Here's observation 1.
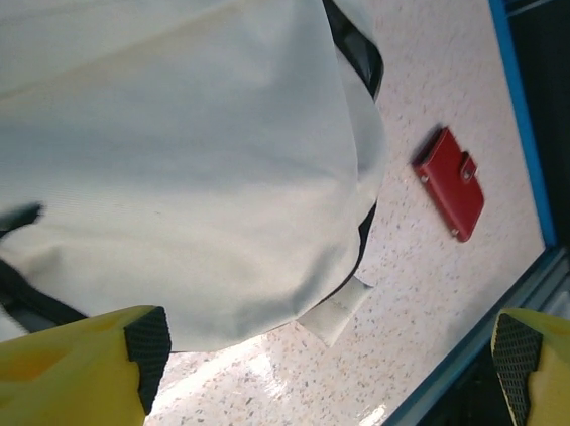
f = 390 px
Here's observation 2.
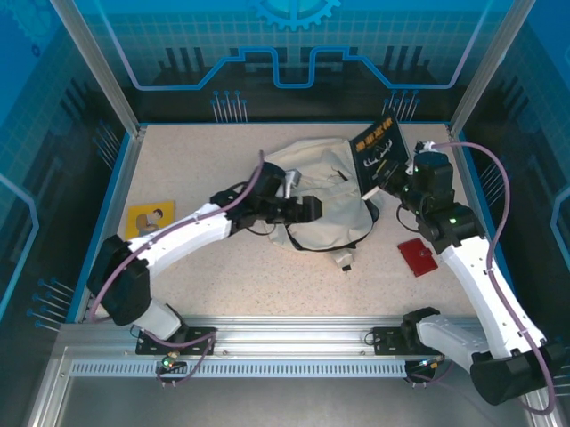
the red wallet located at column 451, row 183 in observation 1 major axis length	10.9 cm
